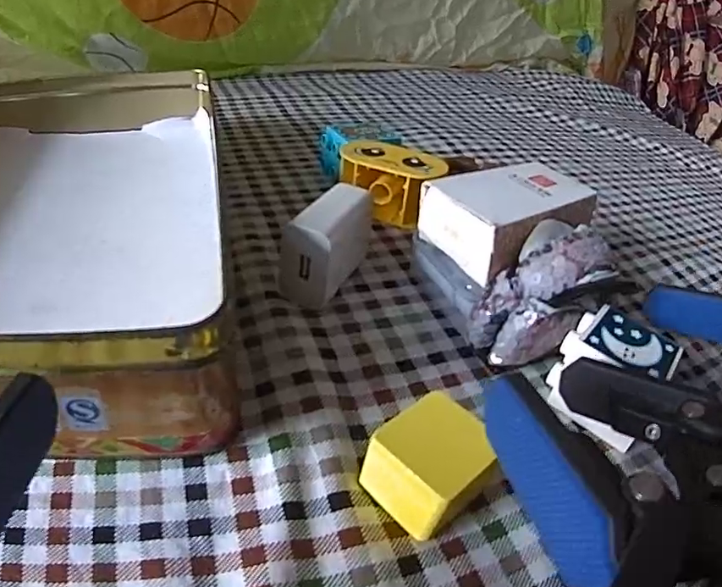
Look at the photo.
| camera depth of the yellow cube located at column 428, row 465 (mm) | 130 |
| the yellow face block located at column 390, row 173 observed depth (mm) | 272 |
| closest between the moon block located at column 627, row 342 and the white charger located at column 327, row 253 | moon block |
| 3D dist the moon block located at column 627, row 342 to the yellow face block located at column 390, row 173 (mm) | 155 |
